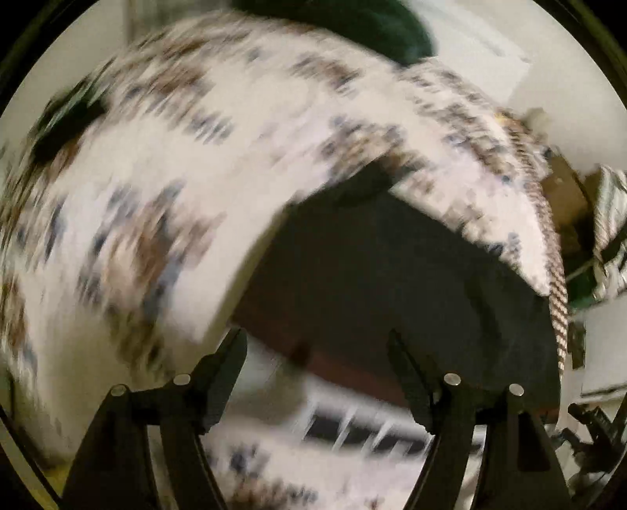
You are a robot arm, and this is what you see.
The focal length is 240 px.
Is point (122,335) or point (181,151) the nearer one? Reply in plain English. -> Between point (122,335) and point (181,151), the one that comes first in depth is point (122,335).
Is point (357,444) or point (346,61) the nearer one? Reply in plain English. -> Between point (357,444) and point (346,61), the one that comes first in depth is point (357,444).
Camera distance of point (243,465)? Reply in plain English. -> In this image, the depth of point (243,465) is roughly 154mm.
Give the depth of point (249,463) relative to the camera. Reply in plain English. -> Point (249,463) appears at a camera distance of 156mm.
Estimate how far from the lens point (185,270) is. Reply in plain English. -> Looking through the camera, point (185,270) is about 205mm away.
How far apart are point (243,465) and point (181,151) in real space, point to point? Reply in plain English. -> distance from point (243,465) to point (181,151) is roughly 352mm
